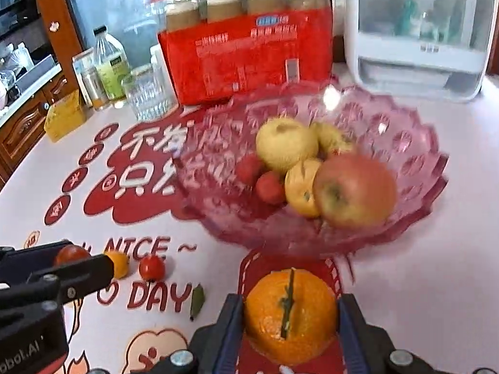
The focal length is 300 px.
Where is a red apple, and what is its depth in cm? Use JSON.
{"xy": [354, 190], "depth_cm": 21.5}
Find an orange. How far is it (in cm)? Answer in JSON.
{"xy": [314, 309], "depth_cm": 10.3}
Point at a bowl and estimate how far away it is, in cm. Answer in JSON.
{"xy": [386, 131], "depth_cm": 32.6}
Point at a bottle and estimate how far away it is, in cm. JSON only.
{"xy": [113, 67], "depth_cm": 47.6}
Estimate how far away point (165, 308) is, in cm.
25.2
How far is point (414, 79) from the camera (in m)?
0.435
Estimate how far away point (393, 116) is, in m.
0.321
